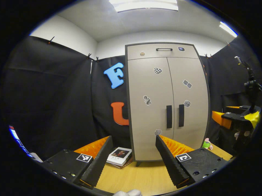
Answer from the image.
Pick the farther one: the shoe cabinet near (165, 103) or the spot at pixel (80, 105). the spot at pixel (80, 105)
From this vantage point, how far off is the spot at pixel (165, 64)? 48.0 cm
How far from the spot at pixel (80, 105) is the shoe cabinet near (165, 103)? 83.6 cm
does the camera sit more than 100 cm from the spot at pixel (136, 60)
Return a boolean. false
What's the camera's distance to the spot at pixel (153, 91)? 48.5 cm
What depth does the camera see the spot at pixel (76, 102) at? 79.6 cm
